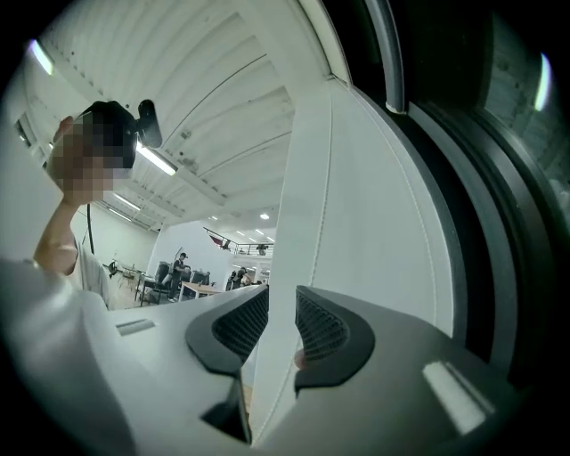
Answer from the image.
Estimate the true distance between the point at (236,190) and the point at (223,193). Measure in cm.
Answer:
31.3 centimetres
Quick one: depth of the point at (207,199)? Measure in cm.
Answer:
232.8 centimetres
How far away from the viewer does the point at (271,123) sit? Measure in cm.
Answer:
106.1 centimetres
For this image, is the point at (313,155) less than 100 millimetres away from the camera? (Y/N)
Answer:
N
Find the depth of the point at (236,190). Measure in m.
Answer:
2.021 metres
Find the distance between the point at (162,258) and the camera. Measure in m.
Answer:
2.996 metres
